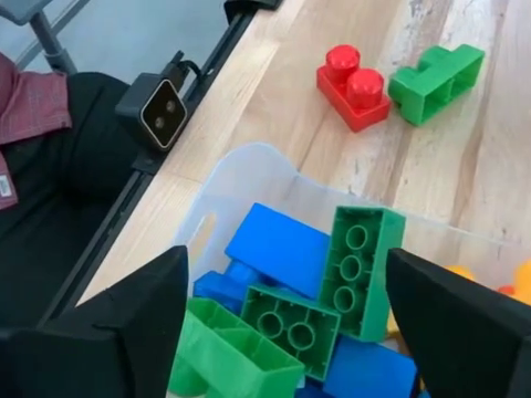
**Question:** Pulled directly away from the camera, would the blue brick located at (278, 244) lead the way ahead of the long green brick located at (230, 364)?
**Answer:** yes

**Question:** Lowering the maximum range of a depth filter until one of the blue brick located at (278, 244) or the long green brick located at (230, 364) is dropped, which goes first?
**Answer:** the blue brick

